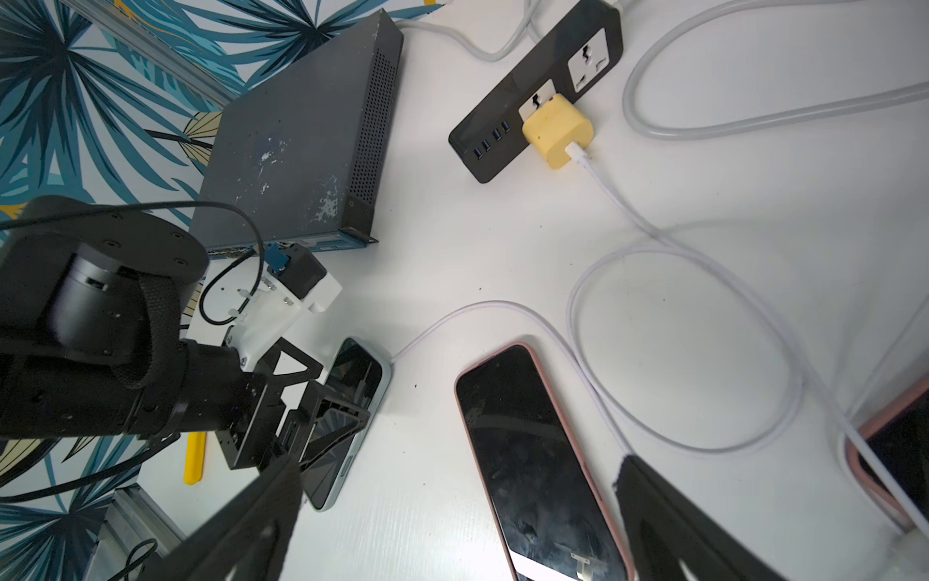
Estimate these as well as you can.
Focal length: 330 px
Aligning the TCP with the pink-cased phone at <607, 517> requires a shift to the right.
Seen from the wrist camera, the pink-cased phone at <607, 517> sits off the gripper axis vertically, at 11.7 centimeters down.
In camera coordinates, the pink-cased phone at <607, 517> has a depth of 19.8 centimeters.
